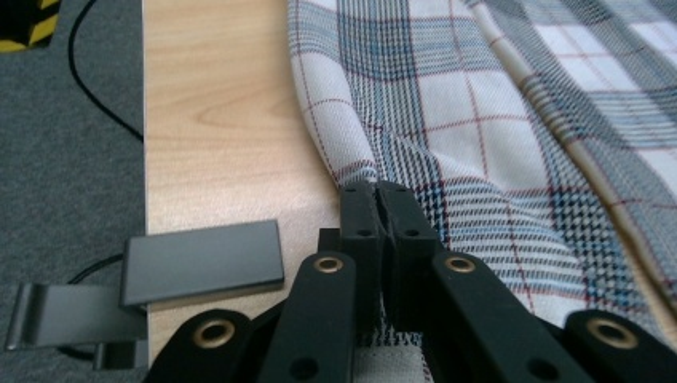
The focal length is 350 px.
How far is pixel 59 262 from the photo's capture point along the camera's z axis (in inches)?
29.20

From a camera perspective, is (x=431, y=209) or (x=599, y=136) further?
(x=599, y=136)

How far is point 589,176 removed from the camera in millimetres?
139

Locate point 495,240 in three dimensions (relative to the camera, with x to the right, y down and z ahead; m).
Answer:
(0.051, 0.016, 0.113)

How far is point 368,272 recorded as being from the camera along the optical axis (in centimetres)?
7.8

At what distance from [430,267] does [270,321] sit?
3.4cm

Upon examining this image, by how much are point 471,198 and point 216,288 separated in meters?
0.088

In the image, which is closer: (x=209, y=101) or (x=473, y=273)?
(x=473, y=273)

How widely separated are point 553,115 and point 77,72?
1214mm

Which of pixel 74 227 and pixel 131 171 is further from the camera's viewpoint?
pixel 131 171

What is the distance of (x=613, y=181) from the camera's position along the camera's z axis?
14.1cm

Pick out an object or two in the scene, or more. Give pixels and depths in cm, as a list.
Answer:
- grey clip-like plate (198, 262): 10.5 cm

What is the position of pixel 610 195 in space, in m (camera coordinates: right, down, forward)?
(0.107, 0.001, 0.135)

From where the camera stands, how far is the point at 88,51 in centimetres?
102.0

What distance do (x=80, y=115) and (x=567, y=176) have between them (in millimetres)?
1135

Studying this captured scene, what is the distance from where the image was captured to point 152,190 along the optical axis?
0.118m

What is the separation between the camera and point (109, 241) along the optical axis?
2.550 ft

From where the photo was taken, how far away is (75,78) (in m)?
0.968
